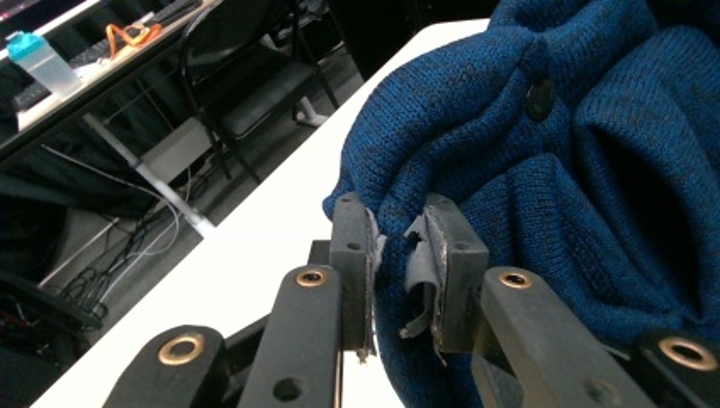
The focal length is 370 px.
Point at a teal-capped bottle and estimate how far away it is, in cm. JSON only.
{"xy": [38, 60], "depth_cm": 91.5}
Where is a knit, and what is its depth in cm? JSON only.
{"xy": [544, 179], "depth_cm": 9.1}
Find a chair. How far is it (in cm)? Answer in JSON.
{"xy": [253, 80], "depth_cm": 130.0}
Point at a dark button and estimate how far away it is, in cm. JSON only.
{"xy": [539, 97], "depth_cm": 9.4}
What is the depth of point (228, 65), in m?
1.22
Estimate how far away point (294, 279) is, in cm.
6.8
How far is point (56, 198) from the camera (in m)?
1.61
